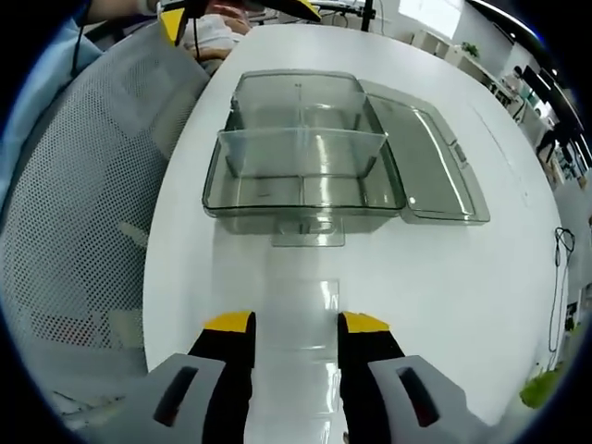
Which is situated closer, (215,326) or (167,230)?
(215,326)

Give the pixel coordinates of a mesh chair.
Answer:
(82, 231)

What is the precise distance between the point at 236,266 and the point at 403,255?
12.6 centimetres

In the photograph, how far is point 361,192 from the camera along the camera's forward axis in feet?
0.498

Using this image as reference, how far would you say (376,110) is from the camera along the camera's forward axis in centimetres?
15.6

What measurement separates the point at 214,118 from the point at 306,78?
0.112 metres

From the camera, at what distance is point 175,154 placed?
0.551ft

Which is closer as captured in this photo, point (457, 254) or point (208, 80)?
point (457, 254)

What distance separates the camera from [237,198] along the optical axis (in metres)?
0.148

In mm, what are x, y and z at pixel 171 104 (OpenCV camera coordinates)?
(-172, -167, 189)

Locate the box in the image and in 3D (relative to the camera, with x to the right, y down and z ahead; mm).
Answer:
[301, 176], at (3, -41, 156)

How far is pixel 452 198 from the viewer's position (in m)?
0.129

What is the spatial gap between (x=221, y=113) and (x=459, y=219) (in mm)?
261

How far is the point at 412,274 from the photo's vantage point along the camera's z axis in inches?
5.13

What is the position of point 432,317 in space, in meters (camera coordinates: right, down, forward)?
(0.109, 0.073, 0.117)

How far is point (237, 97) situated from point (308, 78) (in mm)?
79

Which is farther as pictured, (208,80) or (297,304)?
(208,80)

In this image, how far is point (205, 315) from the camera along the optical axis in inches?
4.64

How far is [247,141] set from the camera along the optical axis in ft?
0.382
